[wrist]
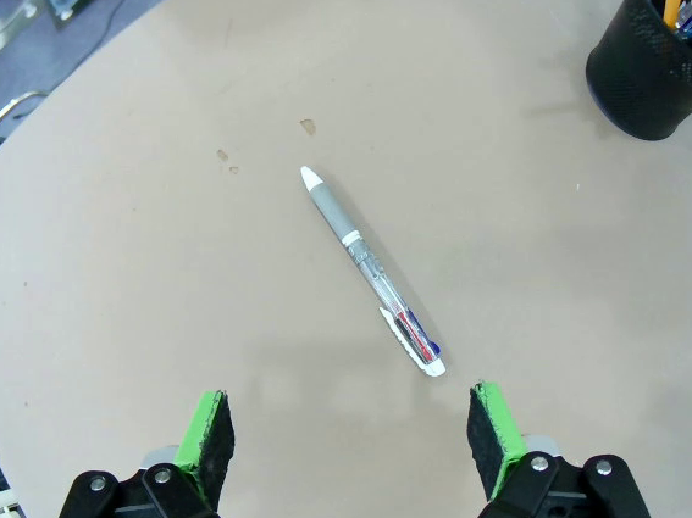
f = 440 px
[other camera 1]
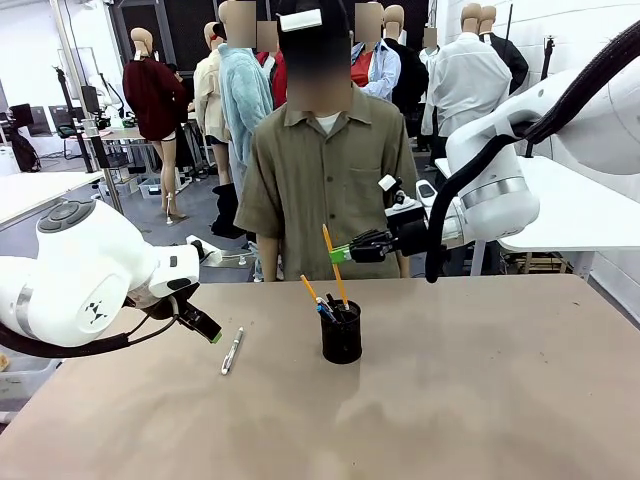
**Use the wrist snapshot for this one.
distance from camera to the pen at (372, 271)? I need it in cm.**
24.0 centimeters

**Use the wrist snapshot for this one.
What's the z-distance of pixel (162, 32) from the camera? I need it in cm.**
29.3 centimeters

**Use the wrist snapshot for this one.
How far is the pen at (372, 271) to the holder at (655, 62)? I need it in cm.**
19.6 centimeters

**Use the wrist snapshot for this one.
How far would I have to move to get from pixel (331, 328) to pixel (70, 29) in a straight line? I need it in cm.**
181.7 centimeters

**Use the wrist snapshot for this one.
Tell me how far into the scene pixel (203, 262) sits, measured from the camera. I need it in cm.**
26.0 centimeters

